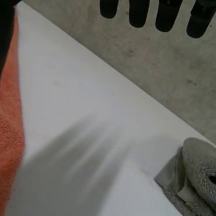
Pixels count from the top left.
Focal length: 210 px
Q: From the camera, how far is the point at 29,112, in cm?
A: 28.2cm
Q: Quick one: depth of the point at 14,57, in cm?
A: 36.6cm
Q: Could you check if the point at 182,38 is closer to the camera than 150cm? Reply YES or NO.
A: YES
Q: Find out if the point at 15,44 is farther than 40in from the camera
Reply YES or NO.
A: NO
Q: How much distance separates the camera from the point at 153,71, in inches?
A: 26.1in
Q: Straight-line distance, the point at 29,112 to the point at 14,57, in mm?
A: 143mm
